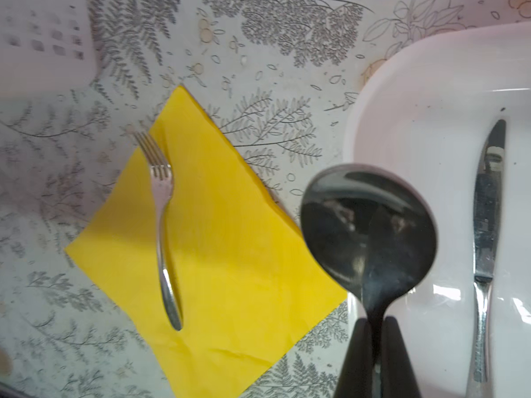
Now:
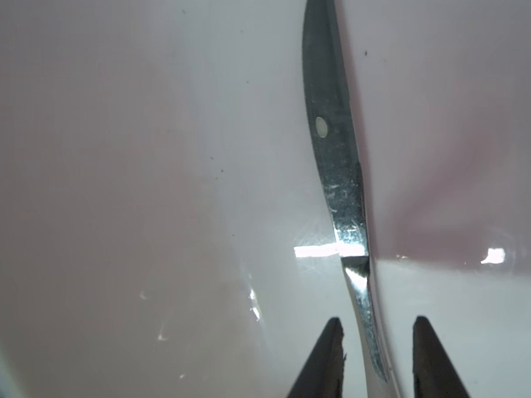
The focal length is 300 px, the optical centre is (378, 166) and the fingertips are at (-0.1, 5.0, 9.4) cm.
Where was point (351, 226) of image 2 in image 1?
[486, 258]
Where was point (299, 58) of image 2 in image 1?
[476, 160]
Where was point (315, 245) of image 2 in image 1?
[451, 287]
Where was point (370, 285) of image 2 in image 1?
[487, 304]
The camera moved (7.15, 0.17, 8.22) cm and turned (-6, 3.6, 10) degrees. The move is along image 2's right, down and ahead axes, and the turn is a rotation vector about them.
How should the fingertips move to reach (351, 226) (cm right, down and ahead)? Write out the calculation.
Same point in image 1: (486, 258)
Lens distortion: small
Corrected for the turn = (486, 258) rotated by (6, -3.6, -10) degrees = (474, 206)
Shift in x = 474 - 351 = 123 px
Pixels from centre = 474 - 378 = 96 px
Depth = (focal length × move right - pixels from centre × move ahead) / shift = (300 × 7.15 - 96 × 8.22) / 123 = (2145 - 789.12) / 123 = 1355.88 / 123 = 11.0 cm
Right of the camera = (x - centre x) × depth / focal length = (351 - 378) × 11.0 / 300 = -1.0 cm
Down from the camera = (y - centre y) × depth / focal length = (226 - 166) × 11.0 / 300 = 2.2 cm
Offset = (right, down, depth) - fingertips = (-1.0, 2.2, 11.0) - (-0.1, 5.0, 9.4) = (-0.9, -2.8, 1.6) cm
Between the fingers? no
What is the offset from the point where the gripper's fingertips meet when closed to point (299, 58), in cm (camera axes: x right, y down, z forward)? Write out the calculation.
Same point in image 1: (476, 160)
Lens distortion: small
Corrected for the turn = (476, 160) rotated by (6, -3.6, -10) degrees = (451, 114)
Shift in x = 451 - 299 = 152 px
Pixels from centre = 451 - 378 = 73 px
Depth = (focal length × move right - pixels from centre × move ahead) / shift = (300 × 7.15 - 73 × 8.22) / 152 = (2145 - 600.06) / 152 = 1544.94 / 152 = 10.2 cm
Right of the camera ≈ -2.7 cm
Down from the camera ≈ -3.4 cm
Offset = (right, down, depth) - fingertips = (-2.7, -3.4, 10.2) - (-0.1, 5.0, 9.4) = (-2.6, -8.4, 0.8) cm
Between the fingers? no
